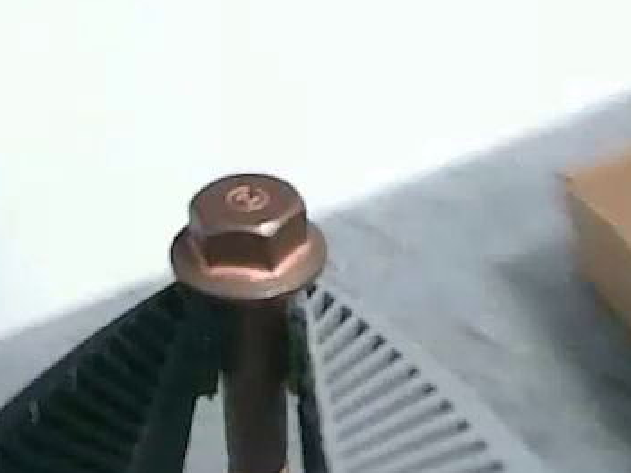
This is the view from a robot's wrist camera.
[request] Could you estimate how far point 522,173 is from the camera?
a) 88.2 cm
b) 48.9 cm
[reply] b) 48.9 cm
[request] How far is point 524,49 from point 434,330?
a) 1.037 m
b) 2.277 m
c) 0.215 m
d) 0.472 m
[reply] c) 0.215 m
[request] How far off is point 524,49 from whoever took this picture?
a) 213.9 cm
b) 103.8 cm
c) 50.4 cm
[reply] c) 50.4 cm
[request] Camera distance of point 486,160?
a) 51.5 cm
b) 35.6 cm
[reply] a) 51.5 cm
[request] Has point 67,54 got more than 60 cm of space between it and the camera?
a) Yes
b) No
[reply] b) No
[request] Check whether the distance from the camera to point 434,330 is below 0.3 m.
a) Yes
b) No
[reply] b) No
